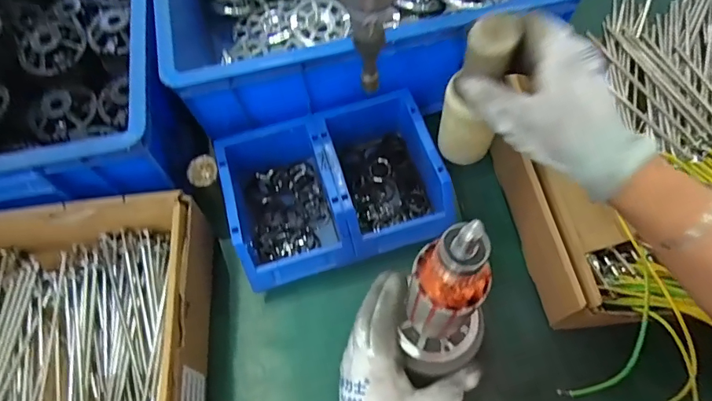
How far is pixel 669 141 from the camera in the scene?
0.453m

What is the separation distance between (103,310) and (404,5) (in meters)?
0.483

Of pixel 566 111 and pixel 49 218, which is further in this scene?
pixel 49 218

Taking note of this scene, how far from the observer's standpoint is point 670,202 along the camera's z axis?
0.299m

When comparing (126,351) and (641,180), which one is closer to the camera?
(641,180)

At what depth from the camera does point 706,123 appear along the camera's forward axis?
1.474 feet

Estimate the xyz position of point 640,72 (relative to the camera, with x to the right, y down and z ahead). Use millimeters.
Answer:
(288, -129, 466)

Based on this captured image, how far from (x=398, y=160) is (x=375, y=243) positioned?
0.359 ft

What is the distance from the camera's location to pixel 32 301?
439mm

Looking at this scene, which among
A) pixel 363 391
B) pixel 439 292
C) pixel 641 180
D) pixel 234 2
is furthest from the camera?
pixel 234 2

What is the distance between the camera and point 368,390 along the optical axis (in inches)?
14.01

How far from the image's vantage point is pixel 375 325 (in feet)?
1.221

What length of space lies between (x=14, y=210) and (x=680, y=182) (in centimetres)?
53.7

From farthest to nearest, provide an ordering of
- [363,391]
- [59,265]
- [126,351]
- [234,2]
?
[234,2] → [59,265] → [126,351] → [363,391]

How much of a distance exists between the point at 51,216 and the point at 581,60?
0.459 m

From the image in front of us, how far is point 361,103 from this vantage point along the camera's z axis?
0.497 meters

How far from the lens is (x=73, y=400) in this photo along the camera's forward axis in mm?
393

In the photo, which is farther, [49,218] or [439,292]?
[49,218]

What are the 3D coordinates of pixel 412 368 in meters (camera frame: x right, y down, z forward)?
(0.046, 0.135, 0.372)

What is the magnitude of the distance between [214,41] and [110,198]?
28.4cm

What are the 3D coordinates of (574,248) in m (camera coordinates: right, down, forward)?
(0.182, 0.040, 0.384)

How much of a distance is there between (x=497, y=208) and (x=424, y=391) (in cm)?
21.9

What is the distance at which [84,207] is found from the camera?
436 mm
